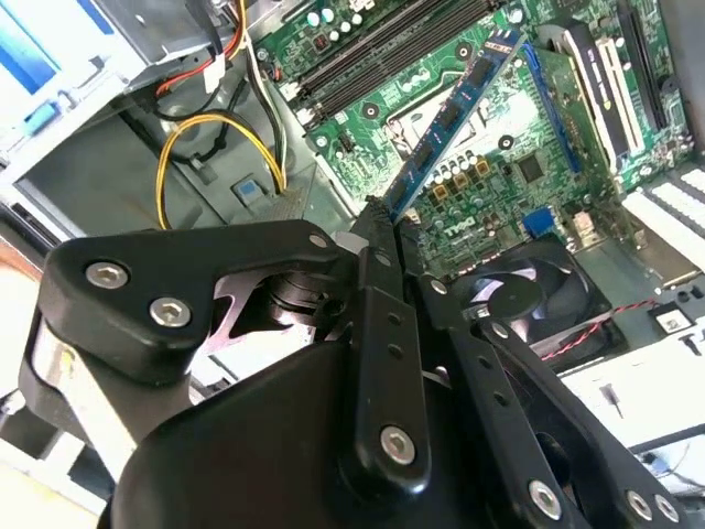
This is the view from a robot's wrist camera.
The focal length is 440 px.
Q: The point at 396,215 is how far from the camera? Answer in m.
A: 0.158
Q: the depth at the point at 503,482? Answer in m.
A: 0.065
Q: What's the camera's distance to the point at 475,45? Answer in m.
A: 0.296
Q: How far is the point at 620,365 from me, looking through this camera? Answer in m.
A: 0.236
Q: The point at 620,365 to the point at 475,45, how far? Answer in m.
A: 0.221
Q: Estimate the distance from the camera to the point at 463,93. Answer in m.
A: 0.153
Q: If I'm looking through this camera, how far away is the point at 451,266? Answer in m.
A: 0.389
